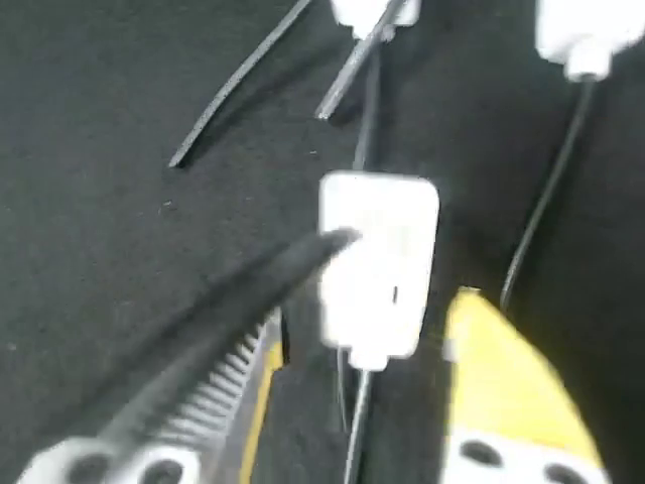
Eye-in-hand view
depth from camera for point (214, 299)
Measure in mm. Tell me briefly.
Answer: Measured from the camera, point (214, 299) is 165 millimetres away.
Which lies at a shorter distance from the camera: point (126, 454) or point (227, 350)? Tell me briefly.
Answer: Between point (126, 454) and point (227, 350), the lens is nearest to point (126, 454).
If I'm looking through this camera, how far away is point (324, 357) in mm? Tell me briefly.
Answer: The camera sees point (324, 357) at a depth of 158 millimetres.
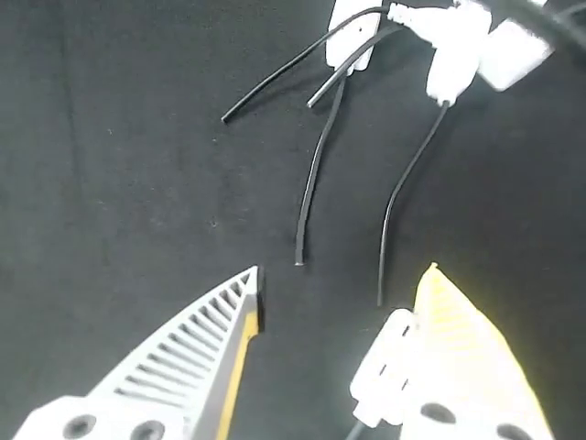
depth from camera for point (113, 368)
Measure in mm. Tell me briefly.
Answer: Measured from the camera, point (113, 368) is 231 millimetres away.
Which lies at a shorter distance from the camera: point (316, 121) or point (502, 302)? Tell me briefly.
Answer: Between point (316, 121) and point (502, 302), the lens is nearest to point (502, 302).
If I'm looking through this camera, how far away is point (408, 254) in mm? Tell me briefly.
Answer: The camera sees point (408, 254) at a depth of 238 millimetres.
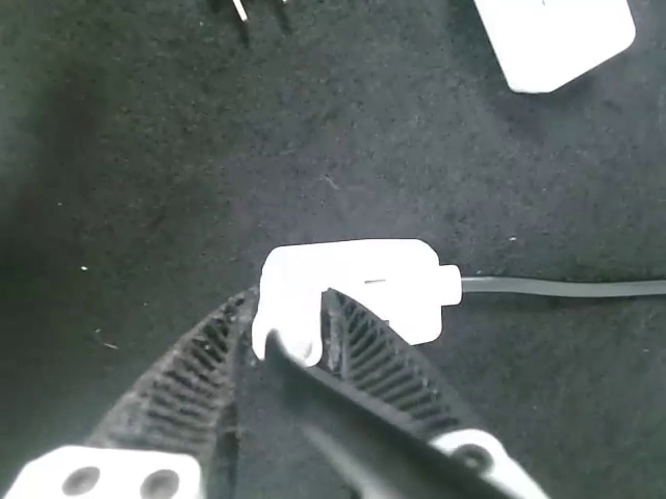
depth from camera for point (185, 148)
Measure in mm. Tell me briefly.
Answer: Measured from the camera, point (185, 148) is 143 millimetres away.
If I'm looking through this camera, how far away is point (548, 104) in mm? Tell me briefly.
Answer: The camera sees point (548, 104) at a depth of 145 millimetres.
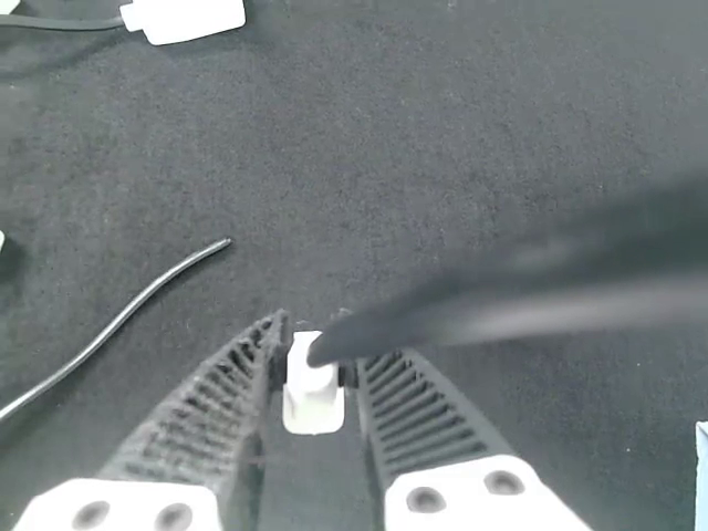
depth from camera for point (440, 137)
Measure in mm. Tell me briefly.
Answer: Measured from the camera, point (440, 137) is 253 millimetres away.
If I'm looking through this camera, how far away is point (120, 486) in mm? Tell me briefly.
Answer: The camera sees point (120, 486) at a depth of 75 millimetres.
